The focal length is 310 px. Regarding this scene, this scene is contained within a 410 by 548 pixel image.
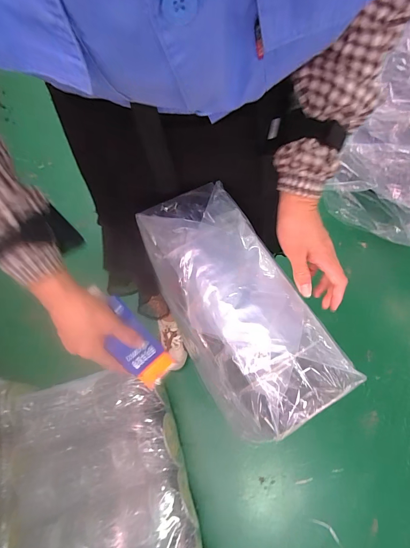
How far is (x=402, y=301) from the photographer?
1.081m

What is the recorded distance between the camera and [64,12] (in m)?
0.187

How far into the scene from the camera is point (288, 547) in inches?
29.88

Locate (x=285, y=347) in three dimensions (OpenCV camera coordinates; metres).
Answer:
(0.109, 0.100, 0.390)

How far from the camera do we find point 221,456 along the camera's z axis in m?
0.896

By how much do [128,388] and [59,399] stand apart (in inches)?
7.74

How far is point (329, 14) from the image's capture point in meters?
0.198

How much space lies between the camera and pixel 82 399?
0.869 m

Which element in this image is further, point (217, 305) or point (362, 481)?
point (362, 481)

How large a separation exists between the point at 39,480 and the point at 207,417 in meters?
0.479

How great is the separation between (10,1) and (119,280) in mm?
641

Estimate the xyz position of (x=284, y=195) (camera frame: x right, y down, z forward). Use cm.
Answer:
(9.7, -8.8, 36.8)

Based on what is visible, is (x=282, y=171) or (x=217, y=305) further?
(x=217, y=305)

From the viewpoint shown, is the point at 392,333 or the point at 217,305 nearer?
the point at 217,305

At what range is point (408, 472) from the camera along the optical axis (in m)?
0.796

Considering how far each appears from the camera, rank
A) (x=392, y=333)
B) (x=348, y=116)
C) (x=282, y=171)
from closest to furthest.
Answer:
(x=348, y=116)
(x=282, y=171)
(x=392, y=333)

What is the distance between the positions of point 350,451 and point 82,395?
83.4 centimetres

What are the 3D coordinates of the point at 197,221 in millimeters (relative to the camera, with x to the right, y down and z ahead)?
(-7, -74, 486)

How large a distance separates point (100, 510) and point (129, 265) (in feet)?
2.086

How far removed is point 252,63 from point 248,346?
0.298m

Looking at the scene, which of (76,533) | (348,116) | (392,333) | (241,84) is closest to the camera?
(241,84)

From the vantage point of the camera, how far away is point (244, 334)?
0.408 metres

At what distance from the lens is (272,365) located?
38.8 centimetres
